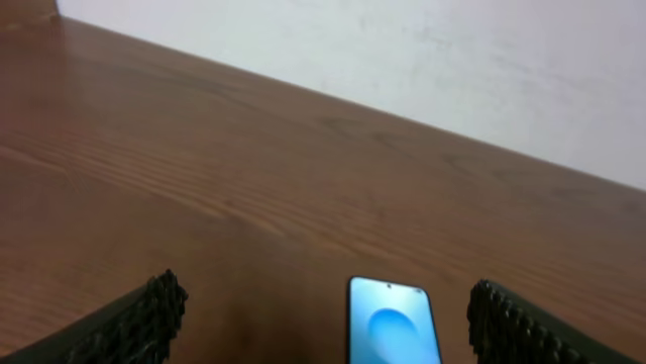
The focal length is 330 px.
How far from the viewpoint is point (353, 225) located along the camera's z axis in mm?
353

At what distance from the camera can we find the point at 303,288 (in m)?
0.281

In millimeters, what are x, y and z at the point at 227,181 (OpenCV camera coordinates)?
(-107, -1, 359)

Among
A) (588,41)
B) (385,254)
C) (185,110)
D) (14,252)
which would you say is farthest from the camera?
(588,41)

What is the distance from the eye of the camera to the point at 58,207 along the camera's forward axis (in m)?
0.283

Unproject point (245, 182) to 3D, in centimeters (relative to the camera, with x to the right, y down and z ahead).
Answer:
(-8.9, 0.0, 36.5)

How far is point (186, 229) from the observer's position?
0.299m

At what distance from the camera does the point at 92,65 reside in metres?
0.481

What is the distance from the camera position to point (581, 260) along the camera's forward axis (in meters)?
0.403

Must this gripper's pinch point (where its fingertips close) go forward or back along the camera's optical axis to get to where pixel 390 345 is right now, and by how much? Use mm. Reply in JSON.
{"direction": "forward", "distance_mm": 155}

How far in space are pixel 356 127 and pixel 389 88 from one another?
0.107 m

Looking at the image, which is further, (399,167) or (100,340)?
(399,167)

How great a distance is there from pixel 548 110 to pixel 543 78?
0.061 m

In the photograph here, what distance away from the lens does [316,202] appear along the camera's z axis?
36.8 cm

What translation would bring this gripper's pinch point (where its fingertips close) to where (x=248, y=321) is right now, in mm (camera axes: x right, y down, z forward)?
(-57, 71, 153)

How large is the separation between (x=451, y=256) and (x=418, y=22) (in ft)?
1.187

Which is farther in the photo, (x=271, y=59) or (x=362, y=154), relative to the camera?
(x=271, y=59)

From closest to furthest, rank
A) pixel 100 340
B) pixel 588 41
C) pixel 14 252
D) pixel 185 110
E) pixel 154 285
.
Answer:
pixel 100 340
pixel 154 285
pixel 14 252
pixel 185 110
pixel 588 41

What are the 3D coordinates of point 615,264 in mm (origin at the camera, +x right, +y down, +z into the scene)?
(369, 105, 414)

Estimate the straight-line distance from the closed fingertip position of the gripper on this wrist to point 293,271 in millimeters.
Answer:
203

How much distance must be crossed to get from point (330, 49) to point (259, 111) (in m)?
0.169

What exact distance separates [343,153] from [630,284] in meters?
0.383

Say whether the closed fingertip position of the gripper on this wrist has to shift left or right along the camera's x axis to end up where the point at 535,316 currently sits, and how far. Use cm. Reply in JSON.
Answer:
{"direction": "right", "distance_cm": 4.6}

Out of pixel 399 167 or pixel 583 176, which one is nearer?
pixel 399 167

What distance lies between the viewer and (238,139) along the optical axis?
1.394ft

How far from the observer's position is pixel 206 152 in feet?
1.275

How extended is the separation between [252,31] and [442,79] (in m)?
0.330
